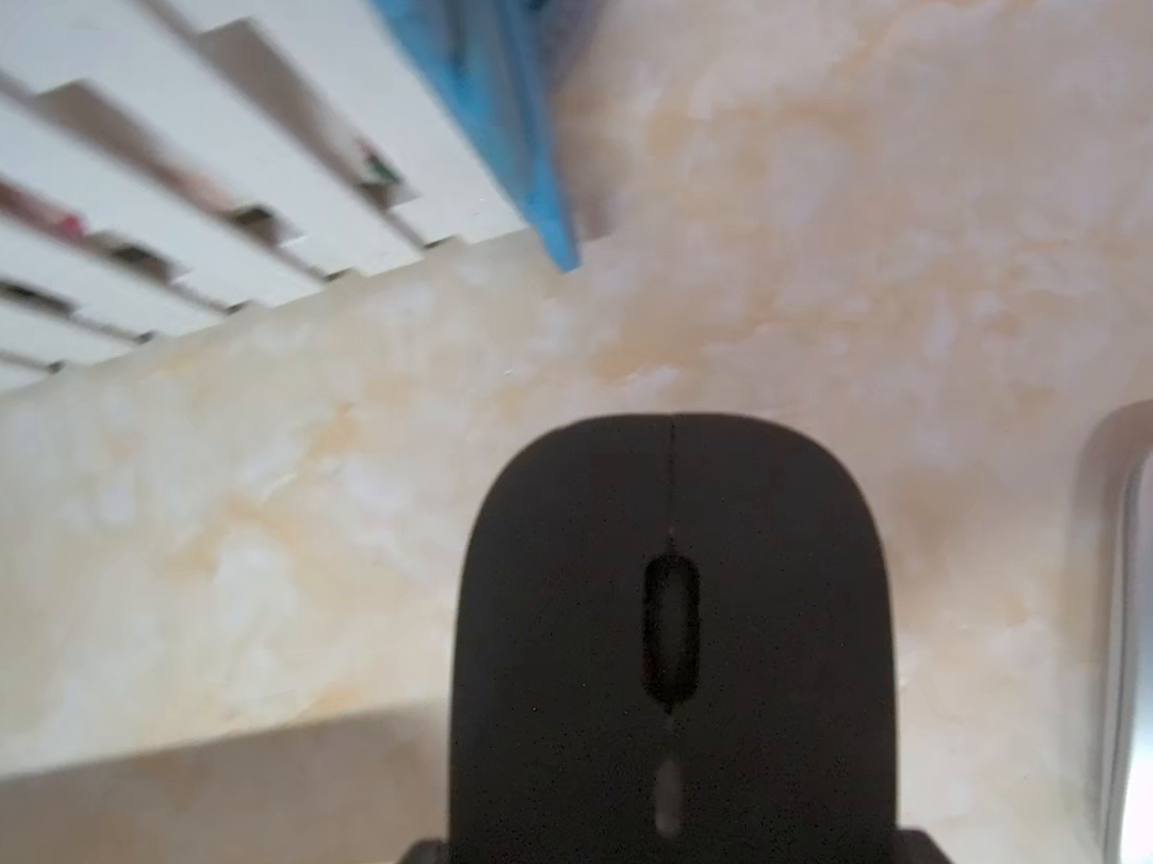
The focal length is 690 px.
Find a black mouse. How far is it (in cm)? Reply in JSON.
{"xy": [671, 669], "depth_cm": 8.3}
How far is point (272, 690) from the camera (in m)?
0.200
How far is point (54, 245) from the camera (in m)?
0.153
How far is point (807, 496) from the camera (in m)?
0.085
